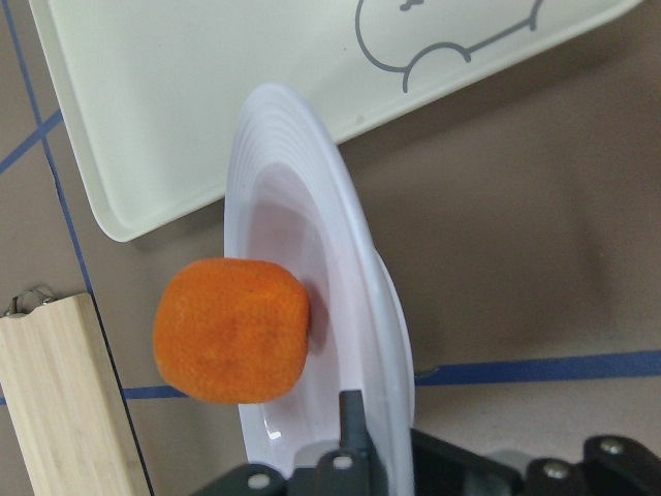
Of the surface at 413,332 and the surface at 572,104, the more distant from the viewpoint is the surface at 413,332.
Seen from the camera, the surface at 391,19 lies at a depth of twenty-one centimetres.
Ranking the surface at 211,222 and the surface at 432,155 by depth, the farther comes out as the surface at 211,222.
Going straight from the surface at 413,332 to the surface at 211,222 covers fifteen centimetres.
The depth of the surface at 460,431 is twenty-two centimetres.
Seen from the camera, the surface at 370,124 lies at a depth of twenty-two centimetres.
